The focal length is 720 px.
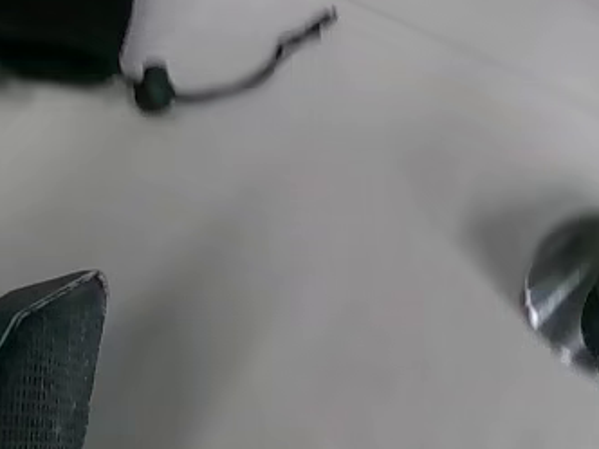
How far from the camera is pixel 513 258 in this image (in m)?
0.27

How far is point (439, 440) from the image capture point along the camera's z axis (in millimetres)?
203

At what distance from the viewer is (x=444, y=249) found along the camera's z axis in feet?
0.87

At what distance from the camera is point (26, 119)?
25.1 cm

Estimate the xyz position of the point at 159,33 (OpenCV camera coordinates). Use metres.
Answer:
(-0.061, -0.083, 0.312)

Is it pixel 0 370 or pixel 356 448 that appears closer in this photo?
pixel 0 370

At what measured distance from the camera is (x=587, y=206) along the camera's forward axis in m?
0.31

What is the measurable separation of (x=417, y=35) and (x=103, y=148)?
0.20 m

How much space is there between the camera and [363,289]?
0.24m

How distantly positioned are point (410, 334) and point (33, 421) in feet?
0.56

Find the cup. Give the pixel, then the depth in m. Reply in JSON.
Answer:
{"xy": [580, 258], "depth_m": 0.257}

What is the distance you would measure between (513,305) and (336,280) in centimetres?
6.7

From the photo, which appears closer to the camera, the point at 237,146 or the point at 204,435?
the point at 204,435

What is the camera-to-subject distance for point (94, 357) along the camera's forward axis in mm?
99

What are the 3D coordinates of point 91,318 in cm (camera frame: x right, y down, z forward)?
(-2.9, 1.3, 9.7)

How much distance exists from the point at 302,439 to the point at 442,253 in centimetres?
10.1

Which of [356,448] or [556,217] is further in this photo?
[556,217]

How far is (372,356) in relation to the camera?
0.719ft
